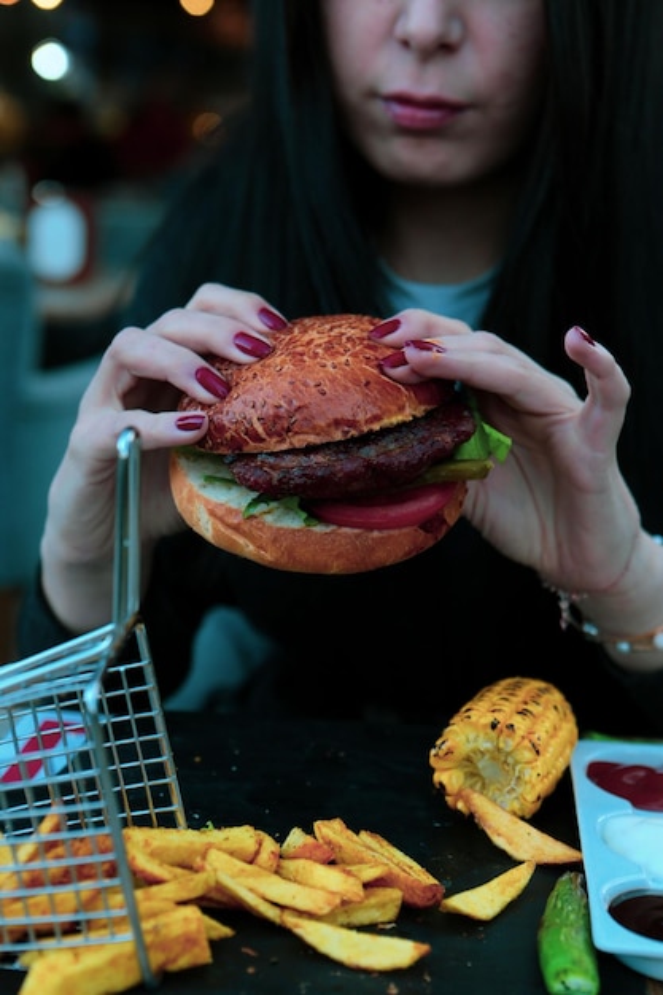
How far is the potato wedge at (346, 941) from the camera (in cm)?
36.4
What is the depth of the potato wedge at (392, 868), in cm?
40.4
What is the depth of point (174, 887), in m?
0.370
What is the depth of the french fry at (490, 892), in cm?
39.3
